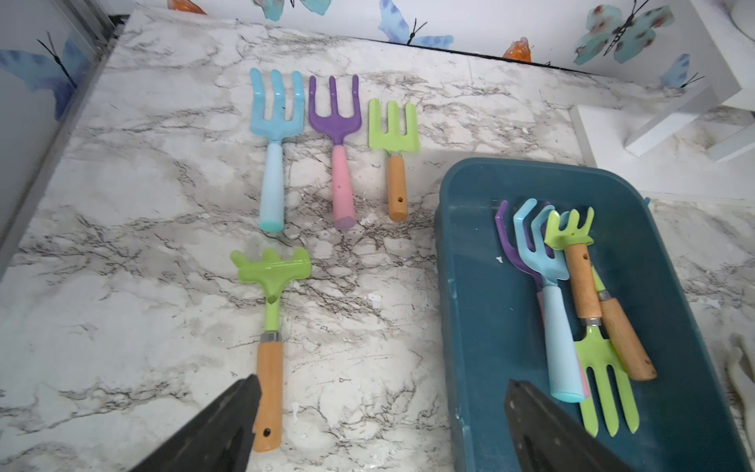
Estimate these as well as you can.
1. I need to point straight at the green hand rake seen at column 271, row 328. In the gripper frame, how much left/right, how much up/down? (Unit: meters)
To center the green hand rake seen at column 271, row 328 on the tool axis, the gripper moves 0.11 m to the left and 0.10 m down.
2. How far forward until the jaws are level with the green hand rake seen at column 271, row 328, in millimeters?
The green hand rake seen at column 271, row 328 is 129 mm ahead.
